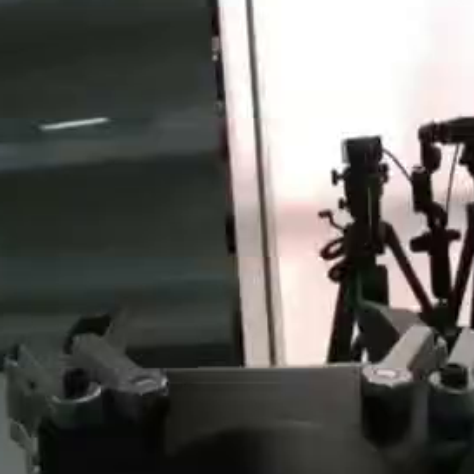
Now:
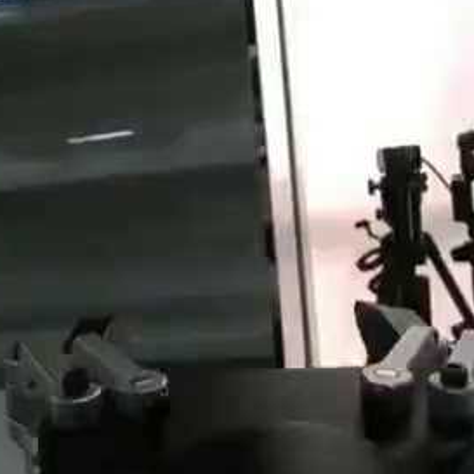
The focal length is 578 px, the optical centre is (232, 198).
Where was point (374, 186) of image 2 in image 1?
[337, 177]
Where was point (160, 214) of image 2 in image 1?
[127, 202]
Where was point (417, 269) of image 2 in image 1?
[377, 259]
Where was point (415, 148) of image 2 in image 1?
[377, 139]
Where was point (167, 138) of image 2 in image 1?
[135, 126]
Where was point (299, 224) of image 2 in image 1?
[265, 213]
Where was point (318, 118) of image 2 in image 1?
[286, 109]
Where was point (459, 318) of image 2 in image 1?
[417, 306]
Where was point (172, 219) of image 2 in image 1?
[139, 207]
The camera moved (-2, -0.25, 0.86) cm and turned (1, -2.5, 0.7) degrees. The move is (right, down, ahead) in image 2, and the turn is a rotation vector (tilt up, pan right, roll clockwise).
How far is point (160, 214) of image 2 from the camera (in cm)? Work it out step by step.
In image 1: (127, 202)
Lens distortion: small
Without the rotation = (127, 202) rotated by (-1, 2.5, -0.7) degrees = (153, 213)
Disparity in x = 153 - 160 = -7 px, too small to triangulate
Estimated depth ~ 149.1 cm
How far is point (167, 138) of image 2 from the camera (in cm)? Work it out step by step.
In image 1: (135, 126)
Lens distortion: small
Without the rotation = (135, 126) rotated by (-1, 2.5, -0.7) degrees = (160, 138)
Disparity in x = 160 - 167 = -7 px, too small to triangulate
Estimated depth ~ 152.1 cm
